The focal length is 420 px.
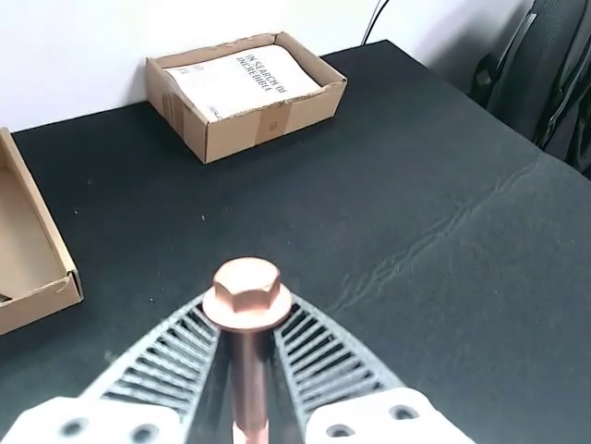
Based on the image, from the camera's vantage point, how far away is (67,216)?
445mm

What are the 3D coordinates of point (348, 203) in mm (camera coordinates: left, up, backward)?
(-65, 20, -523)

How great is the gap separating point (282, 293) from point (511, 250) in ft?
1.542

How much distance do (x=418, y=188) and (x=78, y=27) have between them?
0.462 m

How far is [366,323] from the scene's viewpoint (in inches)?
15.82

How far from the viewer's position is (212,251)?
1.438ft

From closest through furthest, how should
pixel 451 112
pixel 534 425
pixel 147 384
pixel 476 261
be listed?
1. pixel 147 384
2. pixel 534 425
3. pixel 476 261
4. pixel 451 112

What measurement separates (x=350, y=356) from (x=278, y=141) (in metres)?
0.525

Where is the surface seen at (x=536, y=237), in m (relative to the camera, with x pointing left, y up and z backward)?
(-0.304, -0.022, -0.531)

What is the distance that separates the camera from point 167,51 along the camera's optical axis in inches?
22.47

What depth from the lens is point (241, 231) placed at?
1.519ft

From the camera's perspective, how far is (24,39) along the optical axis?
451 millimetres

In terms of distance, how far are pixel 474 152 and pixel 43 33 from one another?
1.964 feet

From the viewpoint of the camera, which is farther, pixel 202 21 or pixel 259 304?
pixel 202 21

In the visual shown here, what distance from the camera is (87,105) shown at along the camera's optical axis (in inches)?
21.51

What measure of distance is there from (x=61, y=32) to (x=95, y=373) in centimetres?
37.7

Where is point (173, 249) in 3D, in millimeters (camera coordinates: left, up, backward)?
(128, -31, -431)

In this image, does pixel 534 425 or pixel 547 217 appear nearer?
pixel 534 425

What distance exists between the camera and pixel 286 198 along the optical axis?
0.514 m

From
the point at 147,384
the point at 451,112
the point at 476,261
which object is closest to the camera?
the point at 147,384

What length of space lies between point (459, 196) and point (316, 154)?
204 millimetres

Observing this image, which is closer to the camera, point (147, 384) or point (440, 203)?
point (147, 384)

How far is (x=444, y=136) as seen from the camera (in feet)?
2.221
